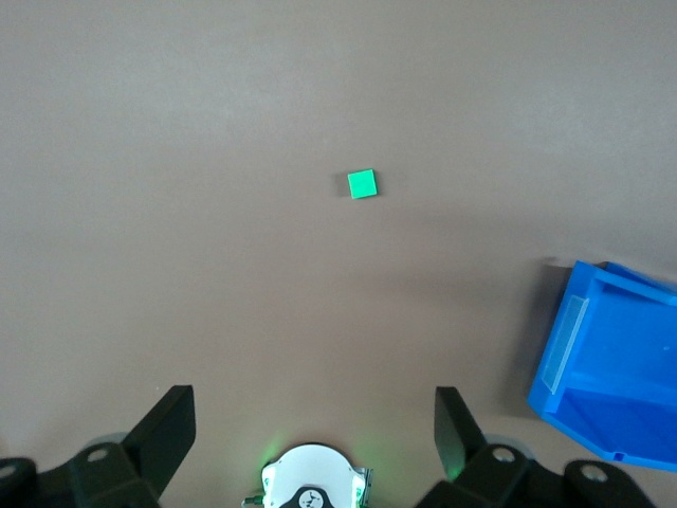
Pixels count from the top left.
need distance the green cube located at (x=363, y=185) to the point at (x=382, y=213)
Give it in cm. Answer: About 5.3 cm.
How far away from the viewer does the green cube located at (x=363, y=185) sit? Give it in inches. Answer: About 22.5 in from the camera.
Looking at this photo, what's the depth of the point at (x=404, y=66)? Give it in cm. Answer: Close to 54.7 cm.
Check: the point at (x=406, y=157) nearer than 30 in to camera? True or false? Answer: true
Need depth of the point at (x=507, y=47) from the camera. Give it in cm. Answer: I'd say 53.7 cm.
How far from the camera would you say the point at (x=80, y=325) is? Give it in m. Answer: Looks like 0.661 m.
